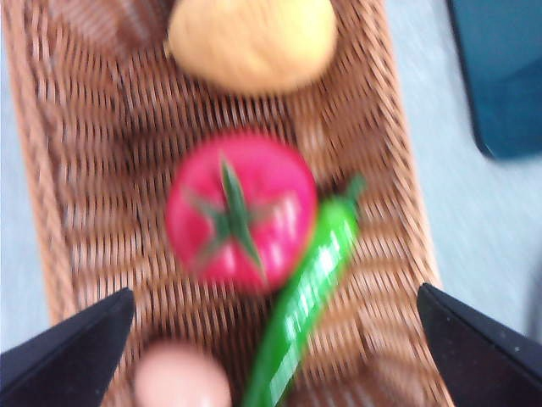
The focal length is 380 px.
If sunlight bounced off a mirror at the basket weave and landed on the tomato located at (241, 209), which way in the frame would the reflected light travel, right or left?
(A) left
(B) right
B
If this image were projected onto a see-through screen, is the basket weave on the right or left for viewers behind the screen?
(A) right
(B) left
A
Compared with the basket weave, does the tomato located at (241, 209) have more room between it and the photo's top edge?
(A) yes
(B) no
A
